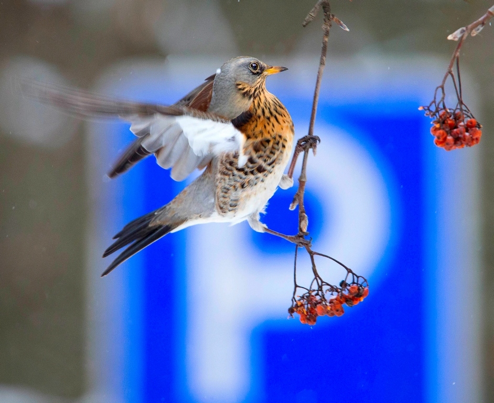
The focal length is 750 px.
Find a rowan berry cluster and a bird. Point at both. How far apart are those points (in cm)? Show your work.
Rowan berry cluster: pixel (327, 306), depth ≈ 60.7 cm
Bird: pixel (200, 142), depth ≈ 62.2 cm
Difference in the image plane ≈ 16.9 cm
Depth difference = 62.2 − 60.7 = 1.5 cm
Distance = √(difference in the image plane² + depth difference²) = √(16.9² + 1.5²) = 17.0 cm
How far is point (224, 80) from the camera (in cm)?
61.9
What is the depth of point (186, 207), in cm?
70.0
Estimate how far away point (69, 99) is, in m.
0.483
